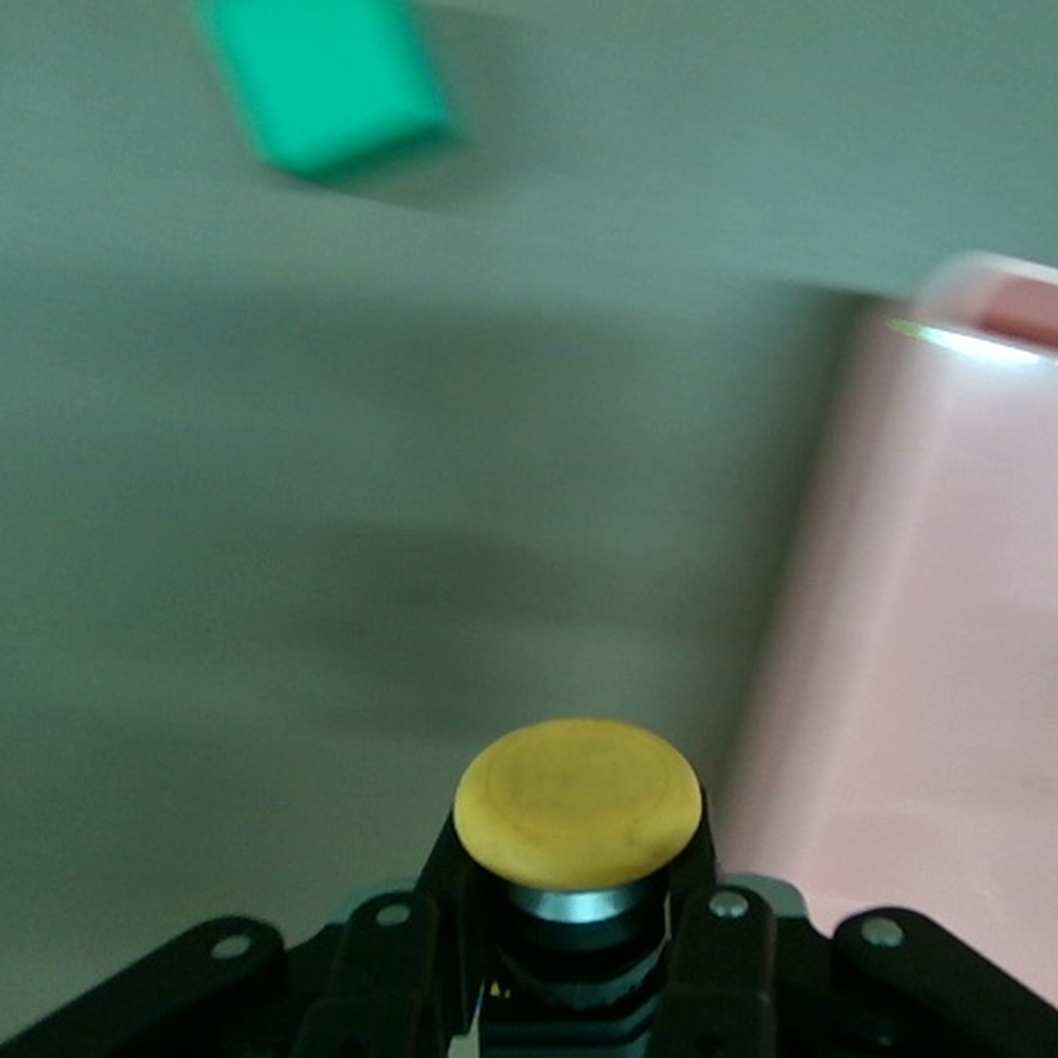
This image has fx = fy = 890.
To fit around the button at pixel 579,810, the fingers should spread 3.9 centimetres.
